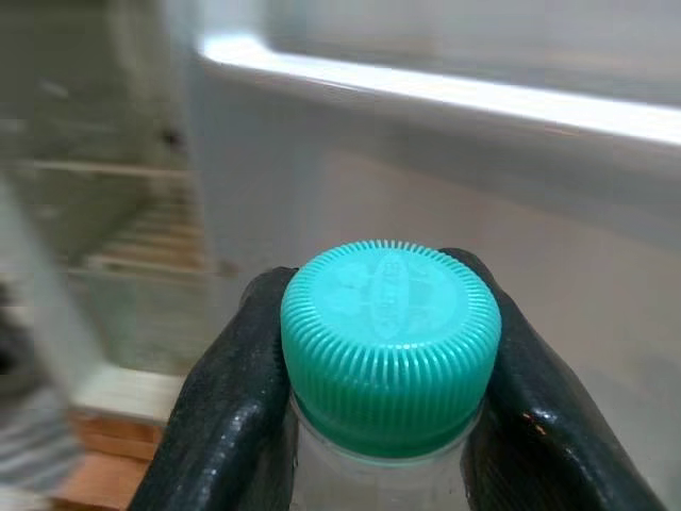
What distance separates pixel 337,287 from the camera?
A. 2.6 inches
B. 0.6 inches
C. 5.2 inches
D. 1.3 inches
A.
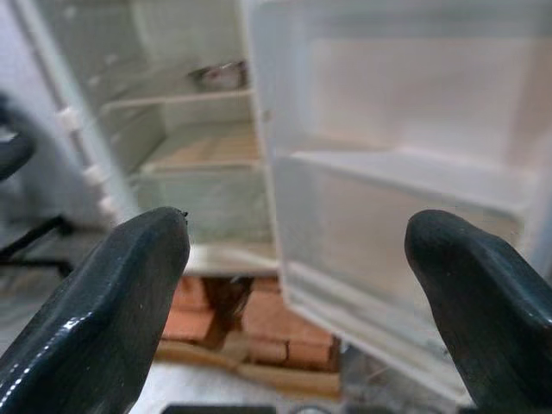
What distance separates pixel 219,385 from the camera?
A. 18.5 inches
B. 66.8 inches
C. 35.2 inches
C.
